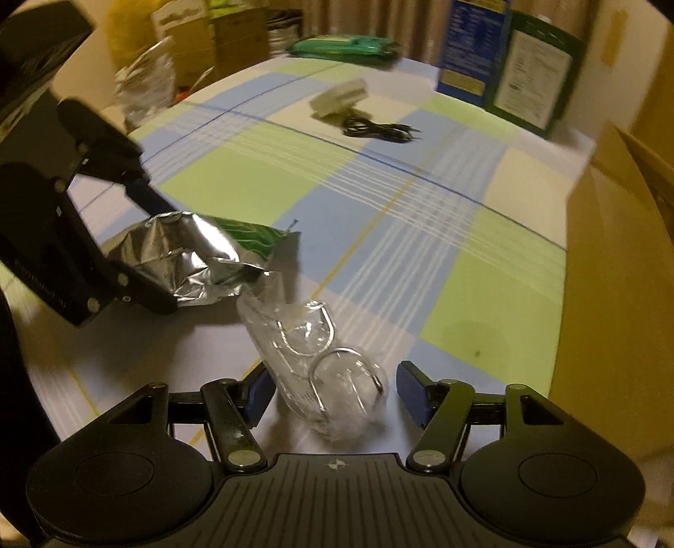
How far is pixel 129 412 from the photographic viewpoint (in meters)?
0.07

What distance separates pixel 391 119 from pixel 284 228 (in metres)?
0.24

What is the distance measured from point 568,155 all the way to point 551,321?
14.35 inches

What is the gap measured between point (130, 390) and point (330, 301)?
0.498 ft

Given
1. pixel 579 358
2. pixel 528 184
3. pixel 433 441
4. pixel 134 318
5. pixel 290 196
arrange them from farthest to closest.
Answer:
pixel 528 184
pixel 290 196
pixel 134 318
pixel 579 358
pixel 433 441

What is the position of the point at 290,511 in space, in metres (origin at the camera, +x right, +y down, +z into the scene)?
(-0.008, 0.036, 0.043)

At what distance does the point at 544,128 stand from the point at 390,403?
1.643 feet

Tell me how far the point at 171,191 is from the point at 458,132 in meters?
0.37

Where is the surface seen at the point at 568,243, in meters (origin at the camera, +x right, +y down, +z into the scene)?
(0.239, -0.050, 0.259)

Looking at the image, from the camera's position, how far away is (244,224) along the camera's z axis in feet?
0.64

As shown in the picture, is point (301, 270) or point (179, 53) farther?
point (179, 53)

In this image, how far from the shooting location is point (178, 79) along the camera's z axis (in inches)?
37.06

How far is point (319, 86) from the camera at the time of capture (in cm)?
43.5

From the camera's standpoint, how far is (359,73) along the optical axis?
18.99 inches

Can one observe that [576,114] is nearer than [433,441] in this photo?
No

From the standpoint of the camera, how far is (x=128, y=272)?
14.3 cm

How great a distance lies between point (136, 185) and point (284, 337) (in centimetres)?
16.0

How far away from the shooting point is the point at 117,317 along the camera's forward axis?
0.20 m

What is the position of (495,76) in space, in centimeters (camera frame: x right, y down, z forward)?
(25.5, -34.4, 37.0)

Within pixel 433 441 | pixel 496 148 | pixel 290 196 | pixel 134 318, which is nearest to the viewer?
pixel 433 441

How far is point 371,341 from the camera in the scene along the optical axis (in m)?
0.20

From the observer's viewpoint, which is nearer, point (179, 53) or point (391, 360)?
point (391, 360)

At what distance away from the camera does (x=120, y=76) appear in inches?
28.49
